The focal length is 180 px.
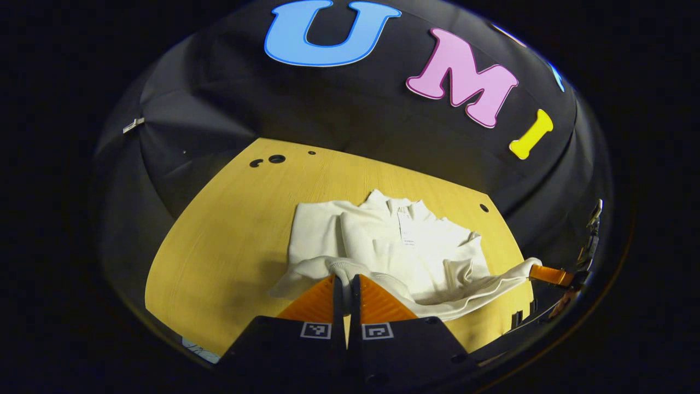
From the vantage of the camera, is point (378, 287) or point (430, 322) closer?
point (430, 322)

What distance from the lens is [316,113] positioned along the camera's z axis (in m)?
0.458

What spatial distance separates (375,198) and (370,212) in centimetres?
6.8

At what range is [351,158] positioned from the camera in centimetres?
63.3

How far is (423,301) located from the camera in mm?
252

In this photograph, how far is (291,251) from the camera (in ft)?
0.963

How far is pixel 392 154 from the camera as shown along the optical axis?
59.8 centimetres

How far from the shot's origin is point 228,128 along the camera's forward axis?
0.457 m

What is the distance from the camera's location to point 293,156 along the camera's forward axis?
0.553 m

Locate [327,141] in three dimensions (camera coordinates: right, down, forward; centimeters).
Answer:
(-7.5, -23.3, 56.8)

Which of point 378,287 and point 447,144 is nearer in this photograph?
point 378,287

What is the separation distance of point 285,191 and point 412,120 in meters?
0.426

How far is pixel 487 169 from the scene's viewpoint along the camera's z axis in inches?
21.93

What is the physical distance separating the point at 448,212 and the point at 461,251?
0.605 ft

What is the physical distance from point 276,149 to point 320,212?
357 mm

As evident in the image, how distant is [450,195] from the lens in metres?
0.612

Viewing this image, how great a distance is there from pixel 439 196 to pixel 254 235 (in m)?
0.589

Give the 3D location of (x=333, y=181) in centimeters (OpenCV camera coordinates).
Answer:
(-4.7, -6.3, 50.1)

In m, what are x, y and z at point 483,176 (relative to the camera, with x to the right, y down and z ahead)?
(0.590, -0.122, 0.599)

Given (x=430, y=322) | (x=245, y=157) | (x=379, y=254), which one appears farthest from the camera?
(x=245, y=157)

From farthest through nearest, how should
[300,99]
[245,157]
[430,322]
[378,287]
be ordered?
1. [245,157]
2. [300,99]
3. [378,287]
4. [430,322]

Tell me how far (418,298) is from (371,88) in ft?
1.809

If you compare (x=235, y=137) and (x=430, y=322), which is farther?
(x=235, y=137)
